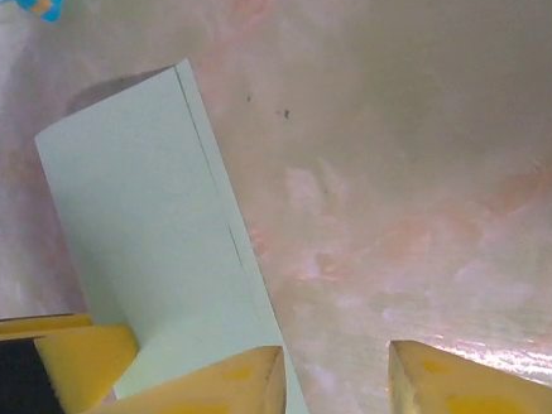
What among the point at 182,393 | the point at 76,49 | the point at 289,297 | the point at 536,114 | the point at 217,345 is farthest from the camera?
the point at 76,49

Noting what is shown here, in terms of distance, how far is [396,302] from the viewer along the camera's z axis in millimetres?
147

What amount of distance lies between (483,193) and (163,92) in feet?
0.423

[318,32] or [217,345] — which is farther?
[217,345]

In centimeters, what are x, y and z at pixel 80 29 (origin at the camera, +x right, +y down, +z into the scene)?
(-8.7, -8.0, 22.4)

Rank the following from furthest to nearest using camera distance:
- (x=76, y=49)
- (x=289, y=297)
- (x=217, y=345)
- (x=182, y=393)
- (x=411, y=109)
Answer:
(x=76, y=49) > (x=217, y=345) > (x=289, y=297) > (x=411, y=109) > (x=182, y=393)

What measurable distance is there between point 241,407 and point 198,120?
13.1cm

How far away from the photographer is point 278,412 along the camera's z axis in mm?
88

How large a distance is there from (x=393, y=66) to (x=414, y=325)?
75mm

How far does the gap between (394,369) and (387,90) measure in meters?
0.077

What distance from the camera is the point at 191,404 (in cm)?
7.5

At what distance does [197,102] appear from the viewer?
18.4cm

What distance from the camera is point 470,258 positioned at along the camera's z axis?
128 millimetres

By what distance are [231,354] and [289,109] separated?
0.343 ft

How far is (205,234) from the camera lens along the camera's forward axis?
7.81 inches

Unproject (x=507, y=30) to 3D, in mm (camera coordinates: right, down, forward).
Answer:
(54, -41, 108)

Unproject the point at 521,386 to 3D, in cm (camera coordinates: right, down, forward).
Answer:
(3.6, 2.6, 7.0)

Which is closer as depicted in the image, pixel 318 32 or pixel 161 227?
pixel 318 32

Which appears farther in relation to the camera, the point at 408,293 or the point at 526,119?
the point at 408,293

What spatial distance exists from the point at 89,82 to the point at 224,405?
0.193 m

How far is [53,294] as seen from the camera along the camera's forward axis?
0.303 m

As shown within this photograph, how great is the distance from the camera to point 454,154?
124 millimetres

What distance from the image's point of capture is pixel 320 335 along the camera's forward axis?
0.558 ft
